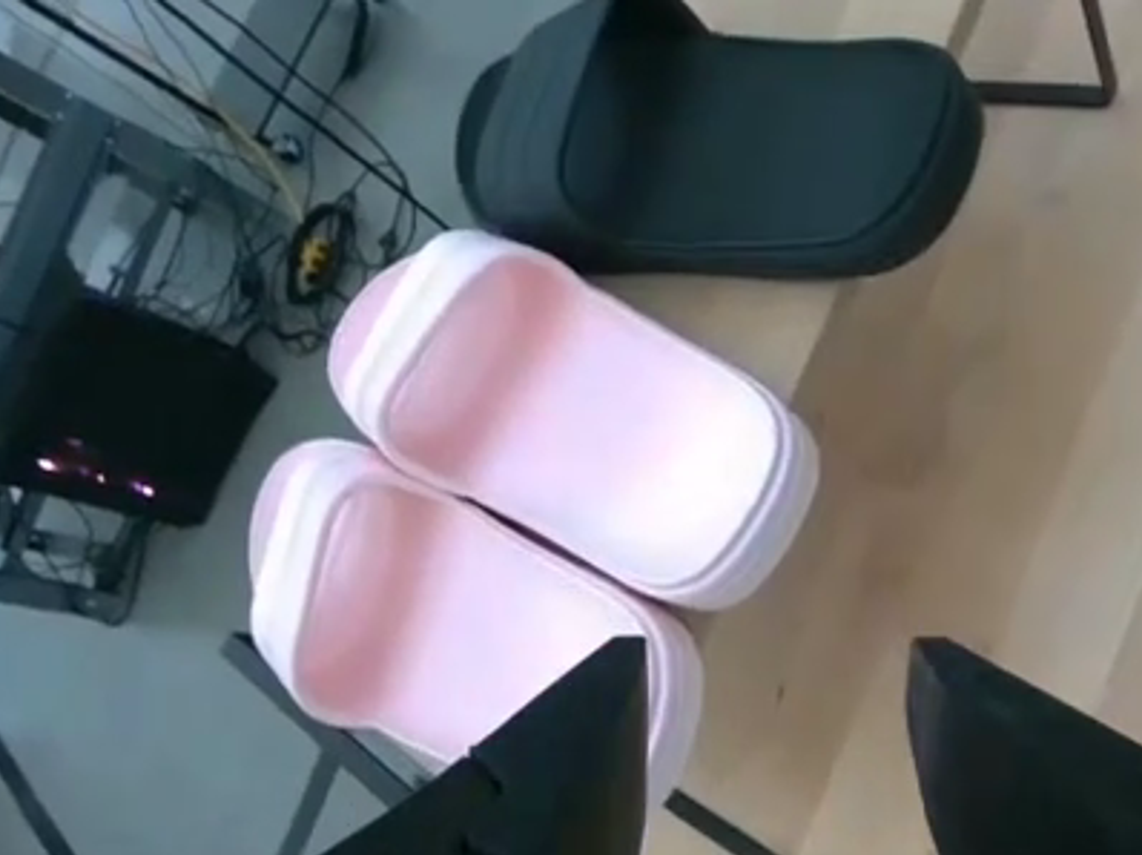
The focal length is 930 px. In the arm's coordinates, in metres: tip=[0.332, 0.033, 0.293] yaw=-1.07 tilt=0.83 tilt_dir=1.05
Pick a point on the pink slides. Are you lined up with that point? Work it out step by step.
Pink slides: at (552, 503)
Where the gripper would land if lowered straight down: (1120, 795)
Error right in the image ≈ -0.151 m
Error up in the image ≈ 0.095 m
Image right, in the arm's axes = (cos(yaw), sin(yaw)) = (cos(-1.07), sin(-1.07)) = (0.480, -0.877)
Image up, in the arm's axes = (-sin(yaw), cos(yaw)) = (0.877, 0.480)
Move = error right × image right + error up × image up = -0.151 × (0.480, -0.877) + 0.095 × (0.877, 0.480) = (0.011, 0.178) m
Goal = tip + move = (0.332, 0.033) + (0.011, 0.178) = (0.343, 0.211) m
Distance to move = √(0.011² + 0.178²) = 0.178 m
Lined up (within 0.02 m)? 0.178 ≥ 0.02, so no
